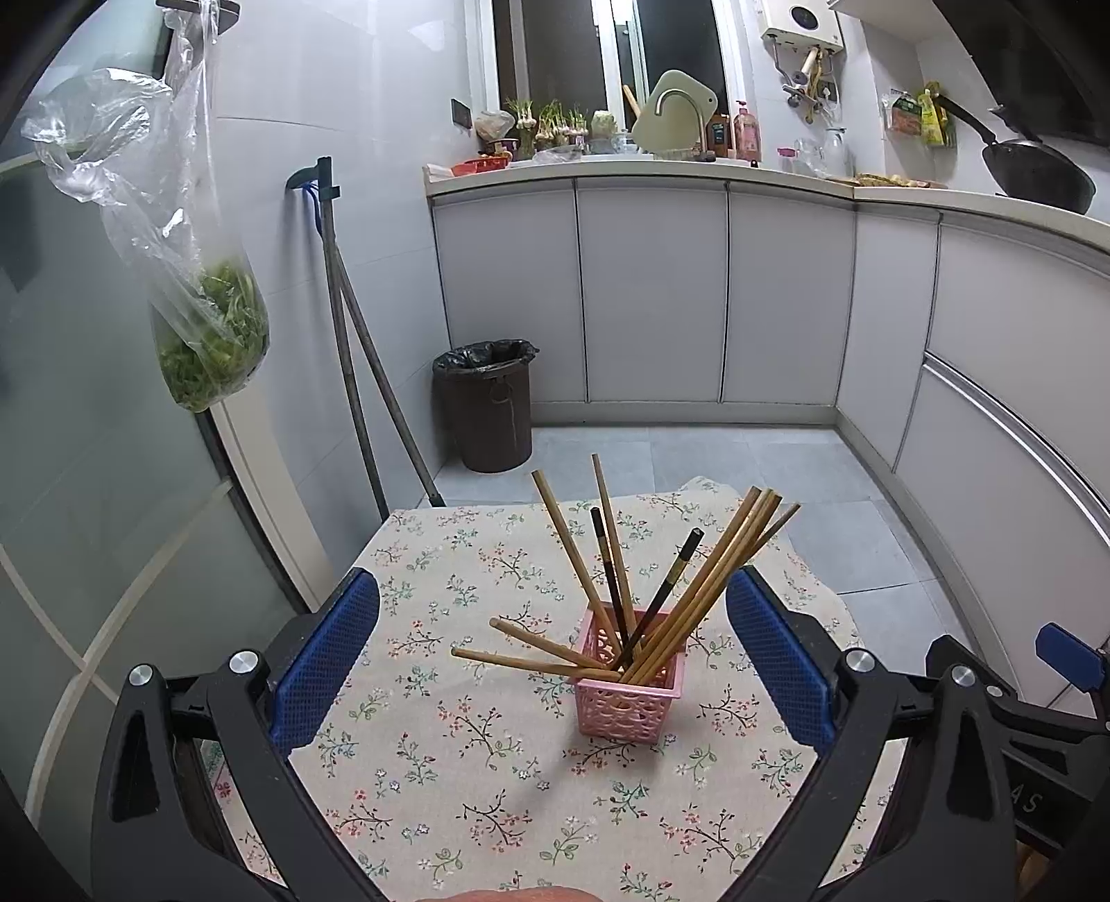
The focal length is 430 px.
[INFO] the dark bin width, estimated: 0.221 m
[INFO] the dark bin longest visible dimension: 0.364 m
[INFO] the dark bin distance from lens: 0.998 m
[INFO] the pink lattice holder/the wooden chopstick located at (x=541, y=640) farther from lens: the pink lattice holder
